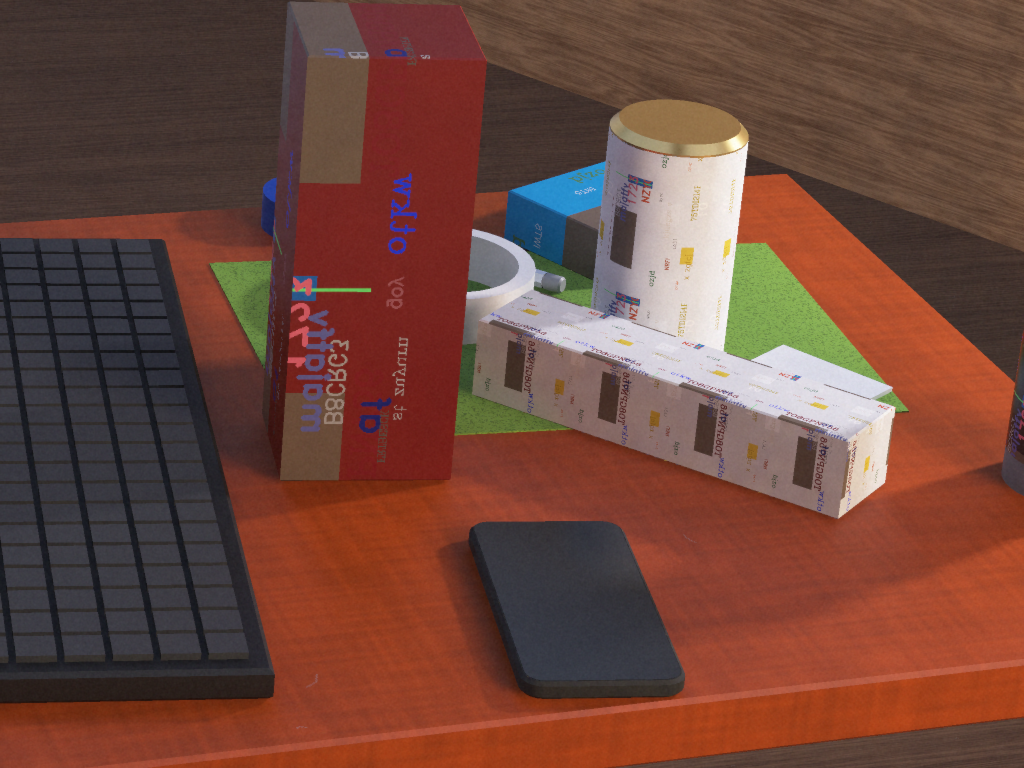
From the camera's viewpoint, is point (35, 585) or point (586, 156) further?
point (586, 156)

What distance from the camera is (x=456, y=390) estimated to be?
1.665 meters

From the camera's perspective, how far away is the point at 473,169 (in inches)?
63.81

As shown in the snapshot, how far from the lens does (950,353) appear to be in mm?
1861

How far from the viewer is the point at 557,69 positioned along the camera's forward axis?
474.5 centimetres

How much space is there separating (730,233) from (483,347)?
131mm

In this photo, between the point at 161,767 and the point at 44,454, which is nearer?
the point at 161,767

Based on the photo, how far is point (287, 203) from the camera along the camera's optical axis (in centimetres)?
164.6

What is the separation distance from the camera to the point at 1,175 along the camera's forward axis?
170.65 inches

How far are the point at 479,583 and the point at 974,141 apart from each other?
2.864m

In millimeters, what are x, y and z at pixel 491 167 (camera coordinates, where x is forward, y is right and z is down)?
(4486, -24, -258)

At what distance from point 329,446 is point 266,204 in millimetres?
284

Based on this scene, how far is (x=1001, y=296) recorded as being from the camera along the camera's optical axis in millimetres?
4261

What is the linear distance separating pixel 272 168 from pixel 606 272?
266.3 cm

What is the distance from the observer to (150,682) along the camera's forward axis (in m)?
1.482

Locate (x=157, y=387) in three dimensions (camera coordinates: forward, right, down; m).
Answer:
(1.712, -0.161, 0.002)

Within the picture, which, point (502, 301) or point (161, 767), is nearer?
point (161, 767)
